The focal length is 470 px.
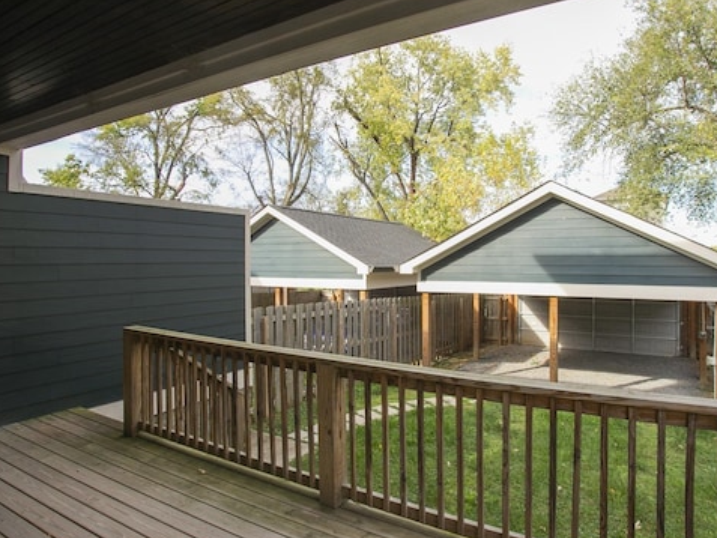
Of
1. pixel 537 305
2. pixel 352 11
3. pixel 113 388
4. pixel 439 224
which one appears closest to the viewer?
pixel 352 11

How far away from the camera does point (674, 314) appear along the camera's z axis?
1053cm

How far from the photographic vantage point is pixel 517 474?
452 centimetres

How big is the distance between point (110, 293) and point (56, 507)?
2.73 meters

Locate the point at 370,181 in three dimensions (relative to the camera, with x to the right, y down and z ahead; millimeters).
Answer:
(650, -4404, 23399)

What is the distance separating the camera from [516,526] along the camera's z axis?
358 cm

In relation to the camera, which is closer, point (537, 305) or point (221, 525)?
point (221, 525)

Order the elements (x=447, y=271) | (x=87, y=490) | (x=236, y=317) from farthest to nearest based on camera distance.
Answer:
(x=447, y=271) > (x=236, y=317) > (x=87, y=490)

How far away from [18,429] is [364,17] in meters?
4.67

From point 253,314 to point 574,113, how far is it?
1344 cm

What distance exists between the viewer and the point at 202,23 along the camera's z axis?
247 centimetres

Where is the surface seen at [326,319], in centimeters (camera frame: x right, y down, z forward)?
(-50, 83, 800)

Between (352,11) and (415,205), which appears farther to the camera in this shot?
(415,205)

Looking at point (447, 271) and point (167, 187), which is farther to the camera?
point (167, 187)

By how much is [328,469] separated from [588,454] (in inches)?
140

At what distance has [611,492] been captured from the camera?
406 centimetres

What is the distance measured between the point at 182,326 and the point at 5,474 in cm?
256

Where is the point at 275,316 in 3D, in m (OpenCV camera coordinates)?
(-1.22, 0.70, 7.25)

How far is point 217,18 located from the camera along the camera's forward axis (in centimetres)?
241

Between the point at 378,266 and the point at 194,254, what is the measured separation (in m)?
4.67

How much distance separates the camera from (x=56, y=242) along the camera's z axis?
16.3ft

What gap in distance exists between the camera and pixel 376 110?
21.6 m

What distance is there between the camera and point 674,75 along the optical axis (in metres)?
12.2
